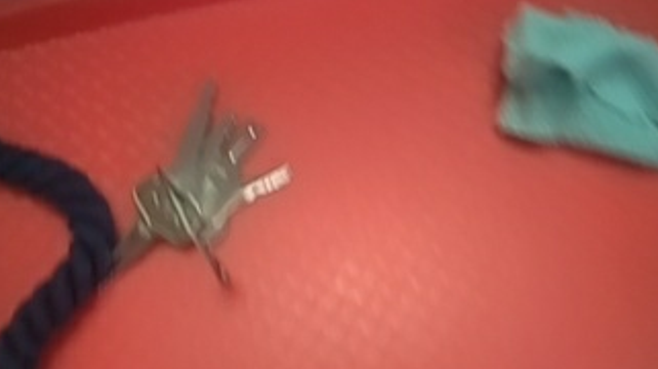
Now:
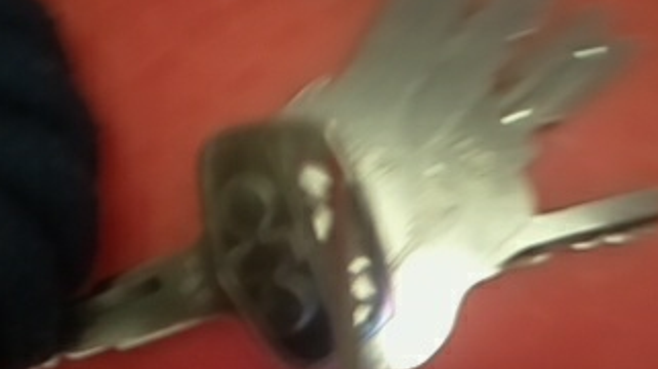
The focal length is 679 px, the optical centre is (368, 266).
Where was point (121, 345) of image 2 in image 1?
[131, 259]
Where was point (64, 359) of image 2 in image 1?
[120, 264]
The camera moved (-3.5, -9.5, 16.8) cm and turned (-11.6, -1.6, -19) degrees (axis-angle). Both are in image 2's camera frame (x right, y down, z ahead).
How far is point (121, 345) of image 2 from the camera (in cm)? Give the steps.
In image 1: (131, 259)
Lens distortion: small
With the camera's turn undone = (131, 259) rotated by (11.6, 1.6, 19) degrees = (183, 46)
Parallax in y = 46 - 345 = -299 px
Pixels from centre = 46 - 266 = -220 px
Depth = (focal length * move down - pixels from centre * move ahead) / parallax = (679 * (-9.5) - (-220) * 16.8) / (-299) = (-6450.5 - (-3696)) / (-299) = -2754.5 / (-299) = 9.2 cm
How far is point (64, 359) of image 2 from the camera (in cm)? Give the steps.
In image 1: (120, 264)
Lens distortion: small
With the camera's turn undone = (120, 264) rotated by (11.6, 1.6, 19) degrees = (171, 47)
Parallax in y = 47 - 359 = -312 px
Pixels from centre = 47 - 266 = -219 px
Depth = (focal length * move down - pixels from centre * move ahead) / parallax = (679 * (-9.5) - (-219) * 16.8) / (-312) = (-6450.5 - (-3679.2)) / (-312) = -2771.3 / (-312) = 8.9 cm
